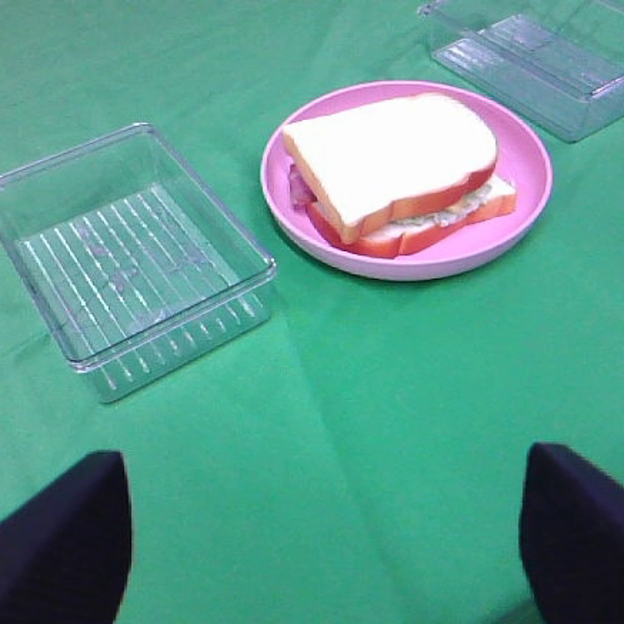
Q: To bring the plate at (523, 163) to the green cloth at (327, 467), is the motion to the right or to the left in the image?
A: left
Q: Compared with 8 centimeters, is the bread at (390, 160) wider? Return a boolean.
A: true
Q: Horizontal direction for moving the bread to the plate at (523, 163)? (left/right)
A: right
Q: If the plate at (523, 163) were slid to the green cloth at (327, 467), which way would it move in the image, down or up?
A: down
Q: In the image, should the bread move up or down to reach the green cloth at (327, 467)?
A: down
